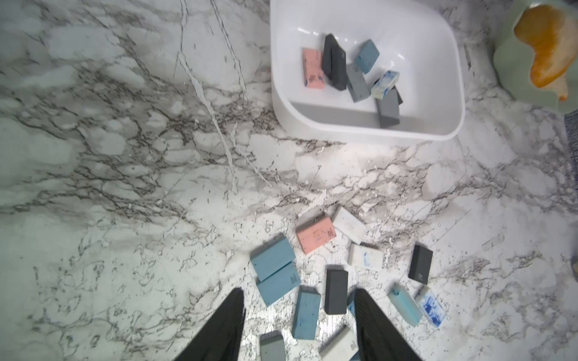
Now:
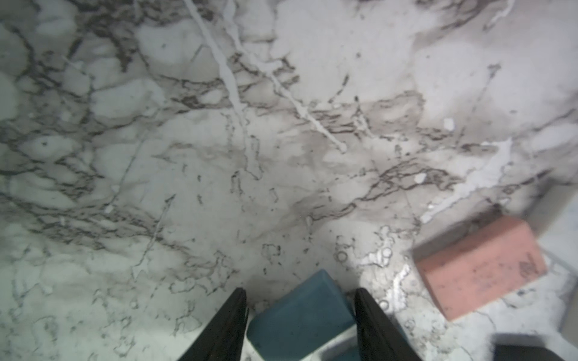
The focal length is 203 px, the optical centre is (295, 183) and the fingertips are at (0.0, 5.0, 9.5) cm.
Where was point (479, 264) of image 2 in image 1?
[315, 230]
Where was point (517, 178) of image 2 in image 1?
[329, 202]
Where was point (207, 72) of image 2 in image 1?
[220, 151]
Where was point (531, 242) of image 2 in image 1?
[330, 224]
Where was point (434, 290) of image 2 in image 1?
[300, 240]
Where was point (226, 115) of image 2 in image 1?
[226, 168]
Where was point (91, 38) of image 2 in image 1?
[172, 131]
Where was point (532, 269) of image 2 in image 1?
[331, 234]
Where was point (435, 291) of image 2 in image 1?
[301, 241]
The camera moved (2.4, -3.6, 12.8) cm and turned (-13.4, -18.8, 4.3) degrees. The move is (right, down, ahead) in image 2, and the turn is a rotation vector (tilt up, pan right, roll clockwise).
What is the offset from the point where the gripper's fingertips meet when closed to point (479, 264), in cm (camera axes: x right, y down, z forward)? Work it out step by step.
Match in image 1: (315, 230)
Lens distortion: small
Without the rotation = (315, 230) rotated by (13.4, 18.8, -4.3) degrees = (388, 179)
Parallax in x = 388 - 479 = -91 px
Pixels from centre = 388 - 295 = 93 px
Depth = (focal length * move right - pixels from centre * move ahead) / parallax = (203 * 2.4 - 93 * 12.8) / (-91) = (487.2 - 1190.4) / (-91) = -703.2 / (-91) = 7.7 cm
Right of the camera: about 7.0 cm
Down from the camera: about 2.9 cm
Offset = (right, down, depth) - fingertips = (7.0, 2.9, 7.7) - (0.0, 5.0, 9.5) = (7.0, -2.1, -1.8) cm
Between the fingers? no
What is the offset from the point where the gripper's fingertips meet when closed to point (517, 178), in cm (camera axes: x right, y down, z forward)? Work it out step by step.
Match in image 1: (329, 202)
Lens distortion: small
Without the rotation = (329, 202) rotated by (13.4, 18.8, -4.3) degrees = (405, 148)
Parallax in x = 405 - 517 = -112 px
Pixels from centre = 405 - 295 = 110 px
Depth = (focal length * move right - pixels from centre * move ahead) / parallax = (203 * 2.4 - 110 * 12.8) / (-112) = (487.2 - 1408) / (-112) = -920.8 / (-112) = 8.2 cm
Right of the camera = (x - centre x) * depth / focal length = (517 - 295) * 8.2 / 203 = 9.0 cm
Down from the camera = (y - centre y) * depth / focal length = (178 - 183) * 8.2 / 203 = -0.2 cm
Offset = (right, down, depth) - fingertips = (9.0, -0.2, 8.2) - (0.0, 5.0, 9.5) = (9.0, -5.2, -1.3) cm
Between the fingers? no
